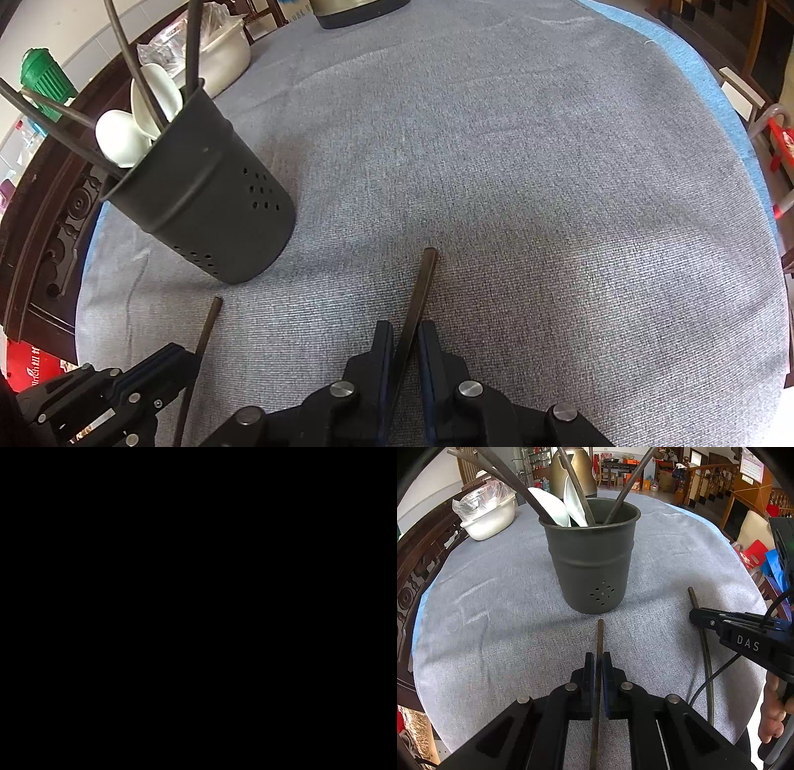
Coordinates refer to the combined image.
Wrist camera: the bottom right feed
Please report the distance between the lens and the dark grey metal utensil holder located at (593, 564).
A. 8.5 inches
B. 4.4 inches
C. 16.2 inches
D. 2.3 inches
B

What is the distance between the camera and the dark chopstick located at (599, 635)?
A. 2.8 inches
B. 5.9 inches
B

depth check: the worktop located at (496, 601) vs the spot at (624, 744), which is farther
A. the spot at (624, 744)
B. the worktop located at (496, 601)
B

